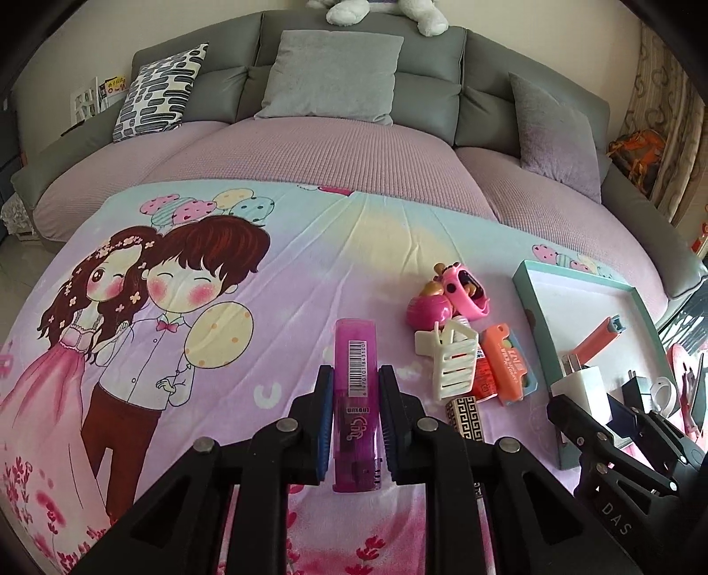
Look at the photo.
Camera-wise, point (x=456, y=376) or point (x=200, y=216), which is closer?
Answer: Point (x=456, y=376).
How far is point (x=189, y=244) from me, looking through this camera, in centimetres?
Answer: 26.1 cm.
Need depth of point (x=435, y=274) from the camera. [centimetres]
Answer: 27.6 cm.
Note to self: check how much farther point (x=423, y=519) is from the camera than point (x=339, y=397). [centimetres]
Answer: 2.7 cm.
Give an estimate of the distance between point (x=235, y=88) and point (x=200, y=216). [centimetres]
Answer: 83.8 cm.
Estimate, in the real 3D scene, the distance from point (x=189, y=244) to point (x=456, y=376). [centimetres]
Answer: 29.4 cm.
